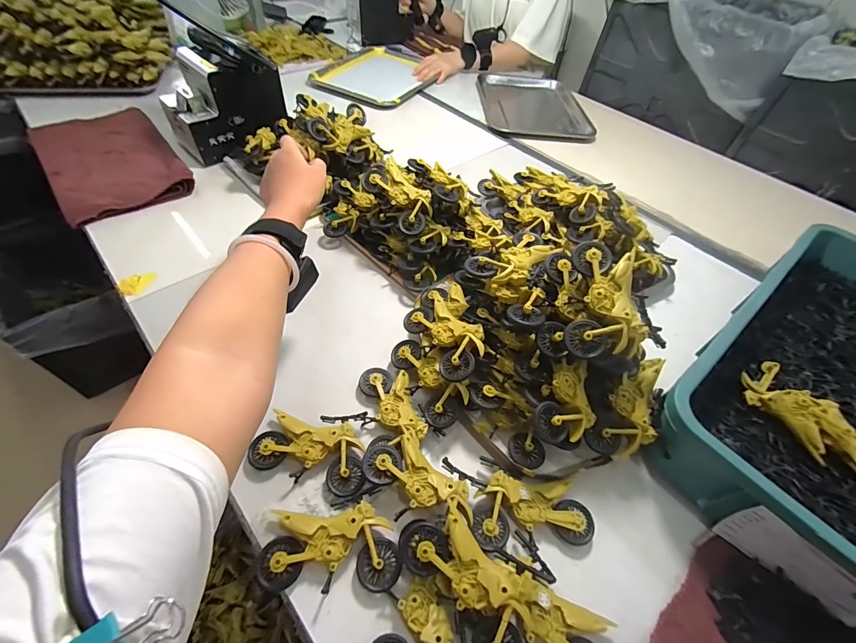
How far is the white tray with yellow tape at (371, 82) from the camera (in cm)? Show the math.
Edges: (308, 77), (433, 82)
Real size ≈ 34.7 cm
Size in the image = √((433 - 308)² + (82 - 77)²) = 125 px
Focal length ≈ 360 px
Depth = focal length · real size / size in the image = 360 · 34.7 / 125 = 99.9 cm
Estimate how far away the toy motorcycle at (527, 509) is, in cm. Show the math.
Edges: (443, 459), (592, 538)
Real size ≈ 16.5 cm
Size in the image = √((592 - 443)² + (538 - 459)²) = 169 px
Depth = focal length · real size / size in the image = 360 · 16.5 / 169 = 35.1 cm
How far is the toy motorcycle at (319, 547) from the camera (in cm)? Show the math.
Edges: (255, 572), (395, 558)
Real size ≈ 12.2 cm
Size in the image = √((395 - 255)² + (572 - 558)²) = 141 px
Depth = focal length · real size / size in the image = 360 · 12.2 / 141 = 31.1 cm
